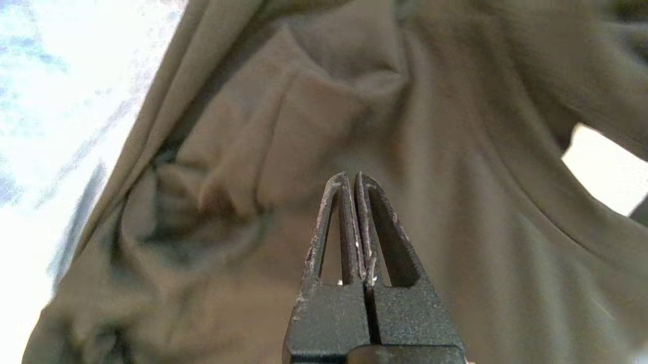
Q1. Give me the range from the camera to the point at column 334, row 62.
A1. approx. 158 mm

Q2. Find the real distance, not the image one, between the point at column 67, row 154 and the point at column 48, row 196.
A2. approx. 26 mm

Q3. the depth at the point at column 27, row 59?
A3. approx. 168 mm

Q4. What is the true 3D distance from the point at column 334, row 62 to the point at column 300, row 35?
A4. approx. 22 mm

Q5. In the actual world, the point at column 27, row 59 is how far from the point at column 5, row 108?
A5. approx. 28 mm

